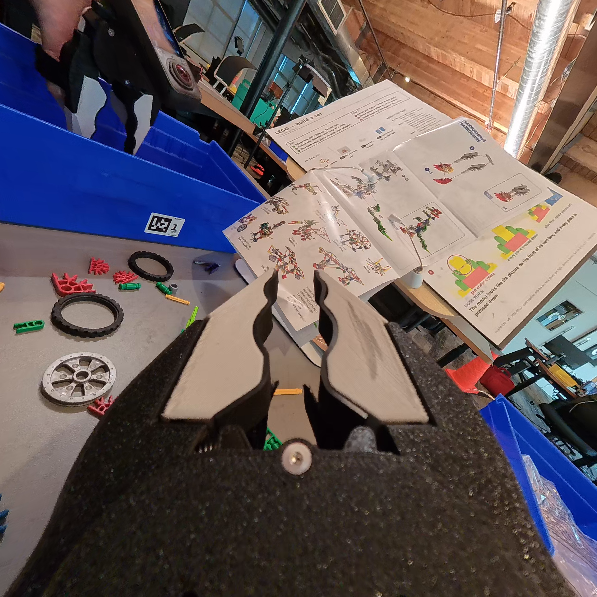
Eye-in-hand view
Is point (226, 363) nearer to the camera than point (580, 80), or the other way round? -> Should be point (226, 363).
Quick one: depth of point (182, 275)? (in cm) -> It's 31.3 cm away.
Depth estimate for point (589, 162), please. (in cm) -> About 385.0 cm.
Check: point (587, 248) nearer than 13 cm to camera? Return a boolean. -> false
